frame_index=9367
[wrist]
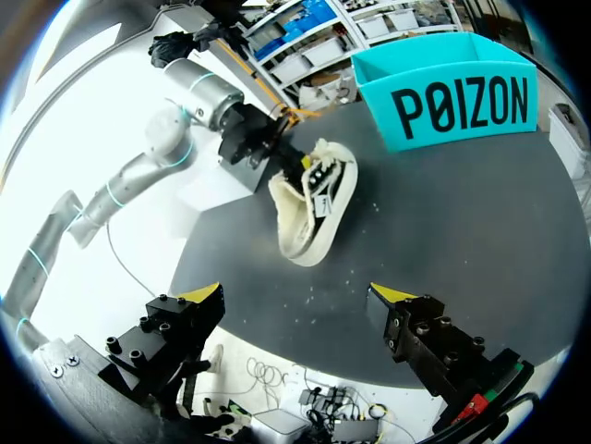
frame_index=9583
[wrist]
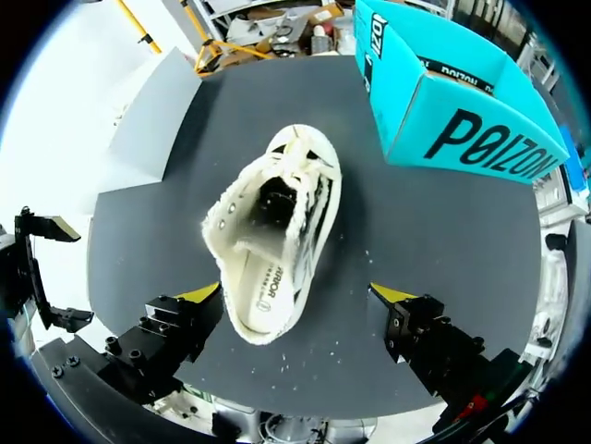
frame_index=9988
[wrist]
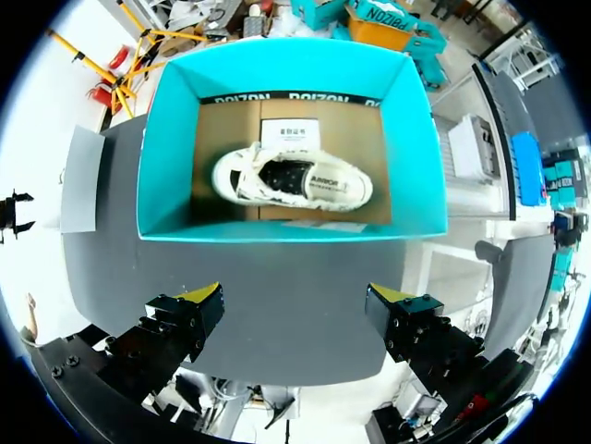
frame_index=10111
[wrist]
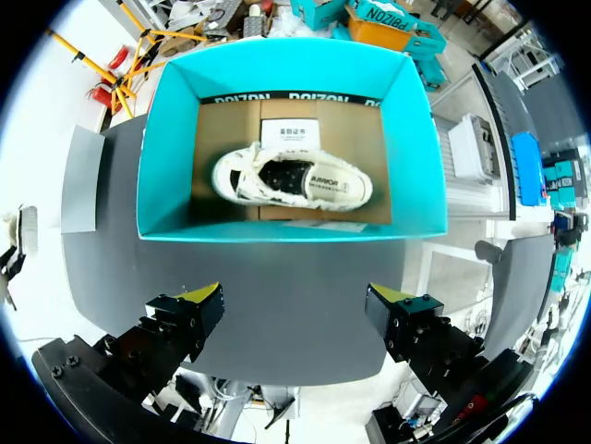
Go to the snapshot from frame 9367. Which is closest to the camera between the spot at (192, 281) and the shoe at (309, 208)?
the shoe at (309, 208)
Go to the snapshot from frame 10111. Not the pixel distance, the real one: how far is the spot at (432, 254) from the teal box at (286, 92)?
approximately 628mm
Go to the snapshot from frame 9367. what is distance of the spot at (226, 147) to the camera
approximately 260mm
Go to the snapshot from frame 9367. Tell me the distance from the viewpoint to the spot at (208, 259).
approximately 548mm
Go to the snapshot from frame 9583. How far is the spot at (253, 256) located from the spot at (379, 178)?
approximately 187mm
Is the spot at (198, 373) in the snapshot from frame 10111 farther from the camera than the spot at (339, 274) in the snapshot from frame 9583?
yes
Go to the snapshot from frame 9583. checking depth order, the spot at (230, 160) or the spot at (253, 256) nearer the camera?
the spot at (253, 256)
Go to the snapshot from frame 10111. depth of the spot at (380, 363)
approximately 361mm
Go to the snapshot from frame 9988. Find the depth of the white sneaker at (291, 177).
approximately 273mm
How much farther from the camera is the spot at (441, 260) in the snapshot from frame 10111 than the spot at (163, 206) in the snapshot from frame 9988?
276mm
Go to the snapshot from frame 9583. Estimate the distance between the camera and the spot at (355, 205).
approximately 238mm
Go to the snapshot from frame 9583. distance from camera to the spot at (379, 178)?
approximately 240mm
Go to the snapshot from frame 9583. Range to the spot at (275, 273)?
approximately 209mm
